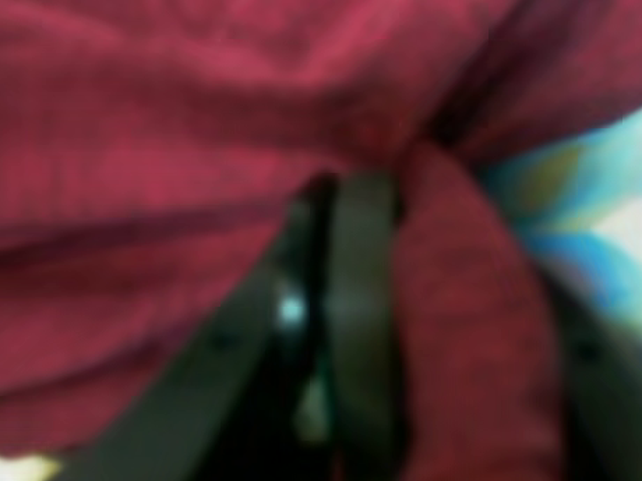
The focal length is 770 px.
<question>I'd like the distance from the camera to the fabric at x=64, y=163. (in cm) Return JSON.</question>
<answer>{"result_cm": 15.7}</answer>
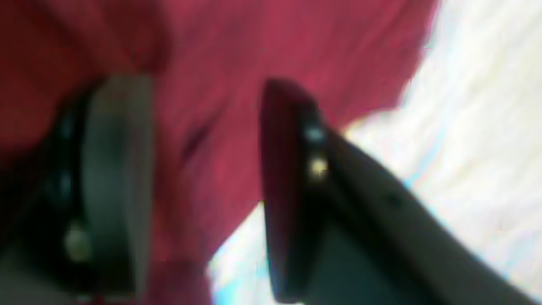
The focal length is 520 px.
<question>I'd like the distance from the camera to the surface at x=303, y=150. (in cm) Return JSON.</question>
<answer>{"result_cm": 9.0}</answer>
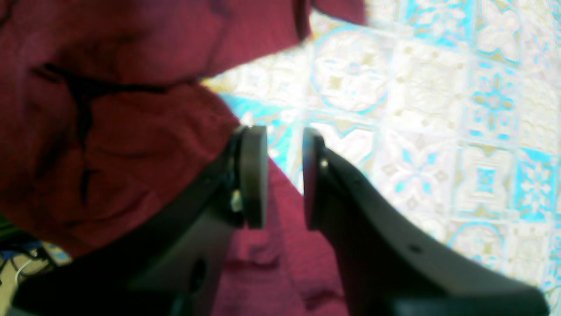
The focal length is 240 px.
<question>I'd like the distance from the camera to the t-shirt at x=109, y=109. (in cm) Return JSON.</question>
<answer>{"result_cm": 17.8}</answer>
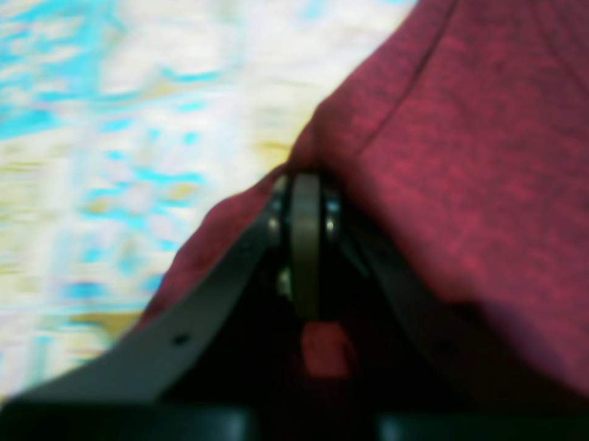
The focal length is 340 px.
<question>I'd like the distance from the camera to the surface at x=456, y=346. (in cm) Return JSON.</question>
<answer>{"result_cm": 5.4}</answer>
